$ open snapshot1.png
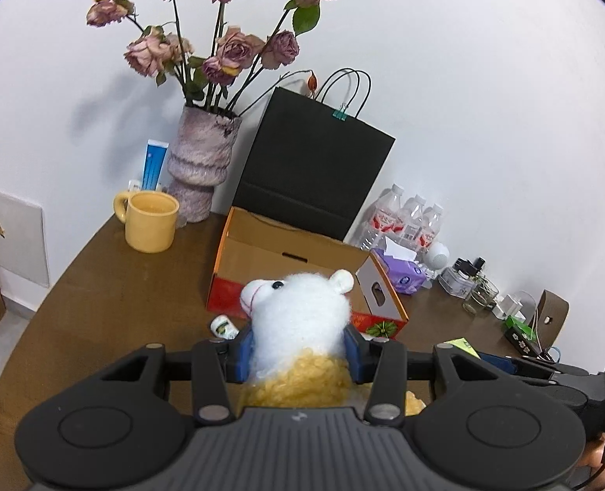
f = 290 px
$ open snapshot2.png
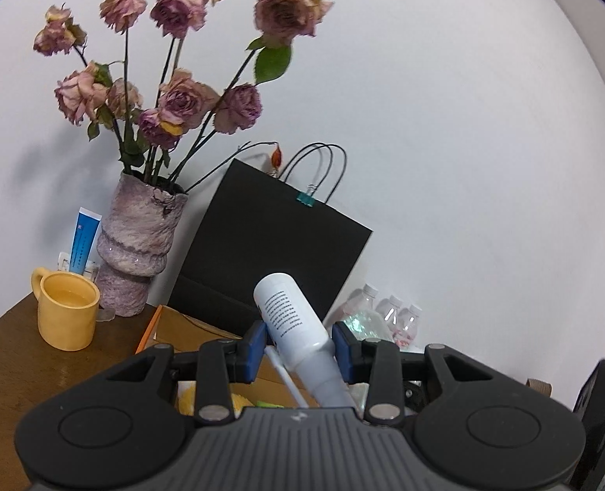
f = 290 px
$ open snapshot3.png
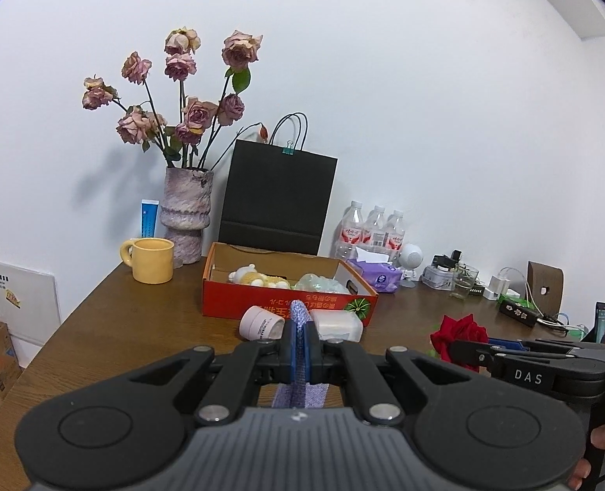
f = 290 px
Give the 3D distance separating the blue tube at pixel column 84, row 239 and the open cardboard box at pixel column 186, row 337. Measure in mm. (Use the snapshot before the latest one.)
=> 247
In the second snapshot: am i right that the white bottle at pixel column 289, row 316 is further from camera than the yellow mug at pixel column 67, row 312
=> Nope.
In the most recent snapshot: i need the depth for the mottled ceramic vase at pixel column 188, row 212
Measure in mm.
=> 653
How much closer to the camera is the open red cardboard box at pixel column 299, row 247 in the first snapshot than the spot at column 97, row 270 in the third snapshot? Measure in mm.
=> 128
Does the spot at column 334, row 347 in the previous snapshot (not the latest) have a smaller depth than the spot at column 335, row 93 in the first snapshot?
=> Yep.
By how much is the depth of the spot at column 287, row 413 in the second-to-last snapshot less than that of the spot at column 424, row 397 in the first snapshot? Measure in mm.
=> 350
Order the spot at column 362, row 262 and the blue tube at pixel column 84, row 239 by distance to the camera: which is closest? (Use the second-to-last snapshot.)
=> blue tube at pixel column 84, row 239
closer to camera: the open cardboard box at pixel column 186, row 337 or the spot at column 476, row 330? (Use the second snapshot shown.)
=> open cardboard box at pixel column 186, row 337
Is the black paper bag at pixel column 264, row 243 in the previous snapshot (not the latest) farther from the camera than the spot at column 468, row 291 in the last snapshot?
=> Nope.
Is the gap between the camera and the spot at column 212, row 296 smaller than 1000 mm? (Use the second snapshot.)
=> Yep.
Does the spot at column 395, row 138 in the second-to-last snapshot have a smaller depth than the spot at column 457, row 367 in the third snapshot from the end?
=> Nope.
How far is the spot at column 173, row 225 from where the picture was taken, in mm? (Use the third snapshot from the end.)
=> 472
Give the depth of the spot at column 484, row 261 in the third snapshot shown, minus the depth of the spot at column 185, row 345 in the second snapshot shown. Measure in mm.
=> 577
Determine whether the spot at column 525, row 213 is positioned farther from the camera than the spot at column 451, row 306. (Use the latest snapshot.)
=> Yep.
